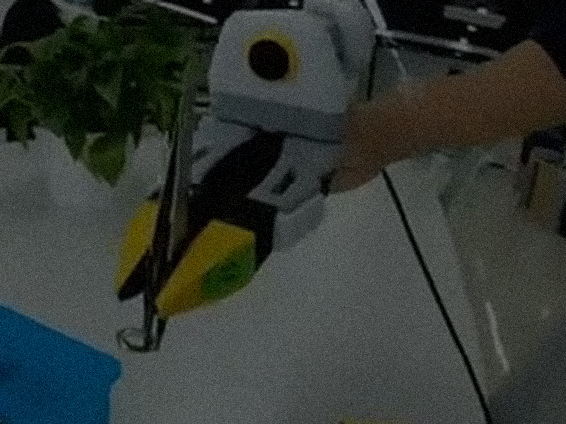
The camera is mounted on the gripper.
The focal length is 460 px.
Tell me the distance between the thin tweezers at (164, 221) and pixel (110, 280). ~33.8cm
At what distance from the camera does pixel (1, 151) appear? ~104.0cm
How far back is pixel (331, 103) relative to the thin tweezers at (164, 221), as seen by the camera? ~5.8cm
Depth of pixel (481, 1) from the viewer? ~504.4cm
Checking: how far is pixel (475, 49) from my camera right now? ~542.1cm
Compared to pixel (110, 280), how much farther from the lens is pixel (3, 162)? ~45.3cm
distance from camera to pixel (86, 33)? ~66.5cm
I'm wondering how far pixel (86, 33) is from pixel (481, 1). ~576.6cm
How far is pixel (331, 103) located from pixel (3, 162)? ~96.5cm
